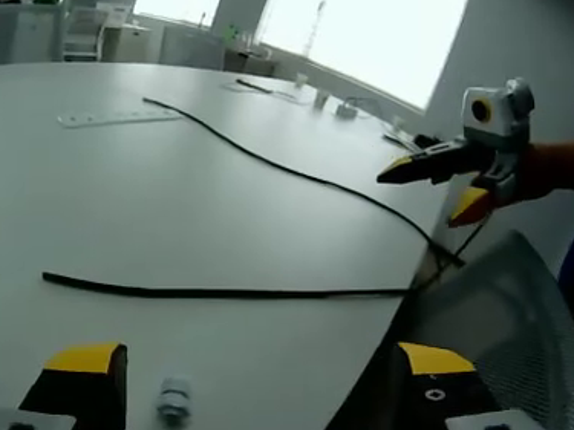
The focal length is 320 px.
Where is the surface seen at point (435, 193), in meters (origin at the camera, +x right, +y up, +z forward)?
(0.466, 0.063, 0.937)

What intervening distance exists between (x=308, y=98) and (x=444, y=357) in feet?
5.451

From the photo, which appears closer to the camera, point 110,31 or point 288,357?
point 288,357

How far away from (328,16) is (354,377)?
2952 millimetres

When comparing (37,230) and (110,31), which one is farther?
(110,31)

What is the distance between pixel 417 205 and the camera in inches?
29.73

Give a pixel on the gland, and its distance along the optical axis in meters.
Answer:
(172, 401), 0.176 meters

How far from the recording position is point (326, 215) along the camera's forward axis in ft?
1.745

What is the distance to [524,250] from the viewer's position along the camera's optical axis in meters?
0.288

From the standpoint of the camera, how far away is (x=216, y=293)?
0.299 metres

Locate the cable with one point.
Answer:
(224,291)

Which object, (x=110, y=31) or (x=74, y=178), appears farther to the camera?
(x=110, y=31)

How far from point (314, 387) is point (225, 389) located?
3.03 inches

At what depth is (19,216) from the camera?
260mm

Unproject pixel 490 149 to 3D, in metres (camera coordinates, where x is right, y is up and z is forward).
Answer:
(0.235, 0.072, 0.313)

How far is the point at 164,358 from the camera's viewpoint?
21.9cm

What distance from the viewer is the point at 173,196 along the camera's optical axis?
411mm

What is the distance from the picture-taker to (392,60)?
233.1cm

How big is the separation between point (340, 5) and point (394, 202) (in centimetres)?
248.3
